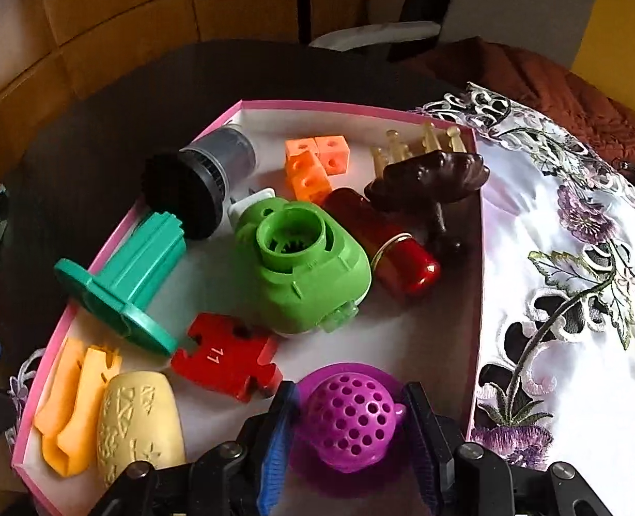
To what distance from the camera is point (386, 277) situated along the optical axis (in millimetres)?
138

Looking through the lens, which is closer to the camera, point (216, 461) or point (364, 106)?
point (216, 461)

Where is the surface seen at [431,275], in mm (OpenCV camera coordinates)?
(48, 7, 129)

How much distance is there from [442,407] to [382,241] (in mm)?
75

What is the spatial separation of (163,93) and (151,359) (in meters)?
0.41

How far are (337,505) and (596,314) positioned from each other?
17.8cm

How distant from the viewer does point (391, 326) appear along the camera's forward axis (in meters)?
0.14

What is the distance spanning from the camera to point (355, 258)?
0.12 meters

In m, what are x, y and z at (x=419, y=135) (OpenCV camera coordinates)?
(0.071, -0.091, 0.210)

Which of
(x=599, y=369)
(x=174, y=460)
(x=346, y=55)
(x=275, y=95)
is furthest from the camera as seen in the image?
(x=346, y=55)

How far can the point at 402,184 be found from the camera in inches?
5.50

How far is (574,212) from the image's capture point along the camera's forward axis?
0.19m

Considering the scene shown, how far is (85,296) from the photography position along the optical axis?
119 millimetres

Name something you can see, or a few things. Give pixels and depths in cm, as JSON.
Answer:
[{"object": "pink-rimmed white box", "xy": [476, 276], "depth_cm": 12.3}, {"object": "white embroidered cloth", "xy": [610, 307], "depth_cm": 13.6}, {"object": "red cylinder", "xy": [393, 250], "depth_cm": 13.7}, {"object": "purple perforated strainer", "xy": [352, 423], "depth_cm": 7.9}, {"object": "black spool", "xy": [186, 193], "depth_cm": 15.8}, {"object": "teal spool", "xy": [124, 286], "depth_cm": 12.0}]

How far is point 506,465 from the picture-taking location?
5.7 cm

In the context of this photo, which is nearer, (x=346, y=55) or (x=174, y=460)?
(x=174, y=460)

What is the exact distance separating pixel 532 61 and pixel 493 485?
28.89 inches

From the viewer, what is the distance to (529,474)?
5.7 centimetres
